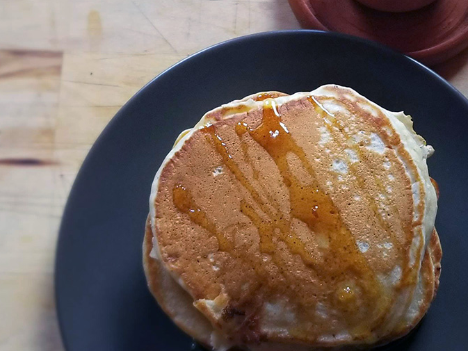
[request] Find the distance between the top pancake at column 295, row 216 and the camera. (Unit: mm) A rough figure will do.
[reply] 451
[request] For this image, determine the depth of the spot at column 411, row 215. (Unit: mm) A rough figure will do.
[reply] 457
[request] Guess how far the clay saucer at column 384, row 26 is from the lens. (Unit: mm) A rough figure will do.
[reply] 523
